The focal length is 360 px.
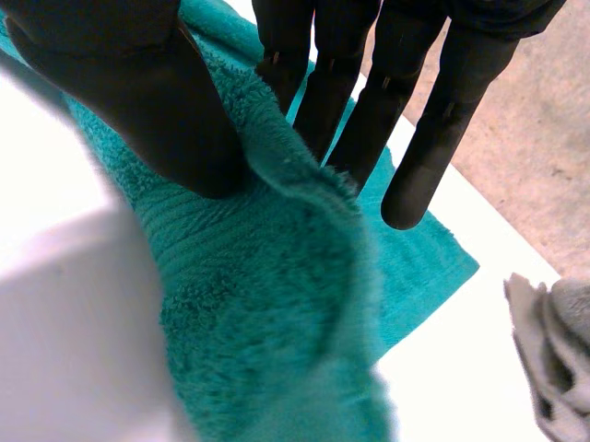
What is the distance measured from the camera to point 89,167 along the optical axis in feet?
0.486

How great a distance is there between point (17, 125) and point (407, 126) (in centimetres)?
57.7

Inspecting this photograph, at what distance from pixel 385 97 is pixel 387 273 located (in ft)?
0.469

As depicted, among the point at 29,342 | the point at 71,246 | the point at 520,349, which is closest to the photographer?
the point at 29,342

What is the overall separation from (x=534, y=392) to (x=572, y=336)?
54 mm

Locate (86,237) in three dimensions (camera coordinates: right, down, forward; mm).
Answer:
(-74, 7, 130)

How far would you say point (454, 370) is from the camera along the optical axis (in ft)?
0.719

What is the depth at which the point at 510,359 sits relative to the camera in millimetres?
273

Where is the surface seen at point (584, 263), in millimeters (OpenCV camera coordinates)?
(475, 74, 583)

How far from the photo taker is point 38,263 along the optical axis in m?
0.114

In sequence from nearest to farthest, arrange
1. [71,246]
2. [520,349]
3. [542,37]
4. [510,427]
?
[71,246], [510,427], [520,349], [542,37]

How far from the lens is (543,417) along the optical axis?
23.8 centimetres

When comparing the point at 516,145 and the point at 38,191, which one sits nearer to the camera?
the point at 38,191

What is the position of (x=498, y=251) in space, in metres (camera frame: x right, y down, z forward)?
(0.258, 0.042, 0.451)

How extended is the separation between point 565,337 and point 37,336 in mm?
333

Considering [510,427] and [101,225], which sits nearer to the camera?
[101,225]

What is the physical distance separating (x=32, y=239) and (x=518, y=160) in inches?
26.34

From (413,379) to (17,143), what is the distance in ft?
0.693

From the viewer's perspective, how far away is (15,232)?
11.6cm

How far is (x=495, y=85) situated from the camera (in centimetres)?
58.3

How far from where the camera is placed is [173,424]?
0.108 m

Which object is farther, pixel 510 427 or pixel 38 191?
pixel 510 427

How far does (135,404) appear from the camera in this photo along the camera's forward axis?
105 mm
